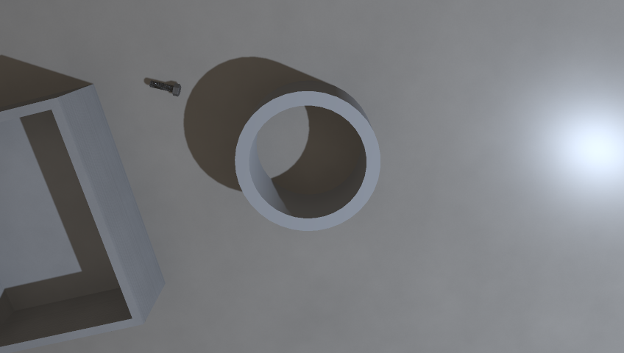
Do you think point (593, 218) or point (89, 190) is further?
point (593, 218)

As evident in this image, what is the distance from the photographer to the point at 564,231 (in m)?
0.424

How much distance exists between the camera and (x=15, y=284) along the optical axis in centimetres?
43.8

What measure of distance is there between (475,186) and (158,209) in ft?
0.783

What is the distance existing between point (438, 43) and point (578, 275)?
0.215 metres

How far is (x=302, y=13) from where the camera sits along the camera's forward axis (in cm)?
37.8

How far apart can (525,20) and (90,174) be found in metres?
0.306

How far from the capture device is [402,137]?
0.403 meters

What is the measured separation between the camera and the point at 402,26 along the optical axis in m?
0.380

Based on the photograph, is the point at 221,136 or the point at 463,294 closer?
the point at 221,136

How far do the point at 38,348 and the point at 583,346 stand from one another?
0.447 m

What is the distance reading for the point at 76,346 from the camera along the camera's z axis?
18.02 inches

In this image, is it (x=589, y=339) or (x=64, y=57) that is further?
(x=589, y=339)

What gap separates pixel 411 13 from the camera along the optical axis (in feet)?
1.237

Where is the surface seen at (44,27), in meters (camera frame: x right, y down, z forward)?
(-0.183, -0.102, 0.382)

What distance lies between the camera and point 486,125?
40.0 cm

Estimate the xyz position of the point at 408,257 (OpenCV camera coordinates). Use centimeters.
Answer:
(7.4, 6.3, 43.2)
